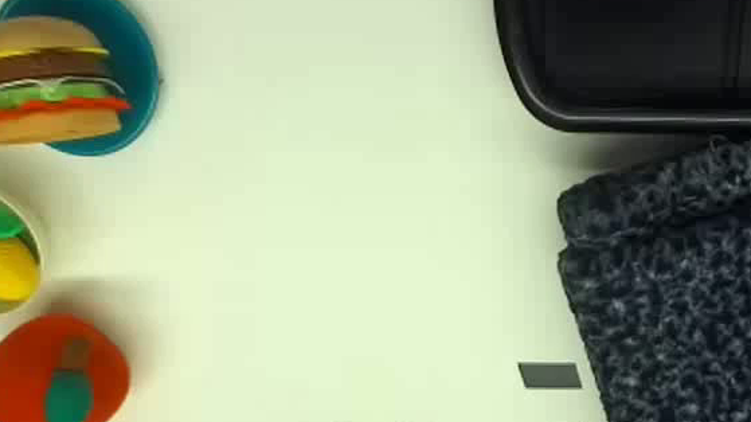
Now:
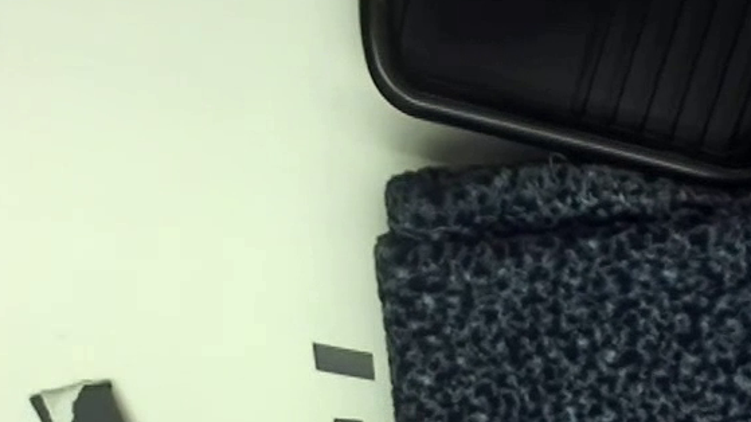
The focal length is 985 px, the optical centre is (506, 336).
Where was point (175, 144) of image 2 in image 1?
[360, 206]
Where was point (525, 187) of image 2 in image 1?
[692, 176]
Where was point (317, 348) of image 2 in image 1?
[523, 367]
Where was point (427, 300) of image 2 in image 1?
[617, 305]
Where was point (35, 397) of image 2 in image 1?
out of view
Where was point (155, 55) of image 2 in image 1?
[328, 130]
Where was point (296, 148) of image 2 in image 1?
[468, 186]
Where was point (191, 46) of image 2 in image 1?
[358, 114]
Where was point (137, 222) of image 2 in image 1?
[341, 283]
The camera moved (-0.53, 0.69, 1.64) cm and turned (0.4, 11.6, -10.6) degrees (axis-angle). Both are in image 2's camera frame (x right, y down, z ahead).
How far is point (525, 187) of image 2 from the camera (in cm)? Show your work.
Match in image 1: (692, 176)
Lens distortion: small
Without the rotation = (692, 176) rotated by (-0.4, -11.6, 10.6) degrees = (516, 204)
Parallax in y = 204 − 187 = 17 px
Pixels from centre = 204 − 336 = -132 px
Depth = (focal length × move down − pixels from centre × move ahead) / parallax = (985 × 0.69 − (-132) × 1.64) / 17 = (679.65 − (-216.48)) / 17 = 896.13 / 17 = 52.7 cm
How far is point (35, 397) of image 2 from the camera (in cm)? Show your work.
Match in image 1: out of view, so can't triangulate
Depth ≈ 61.3 cm
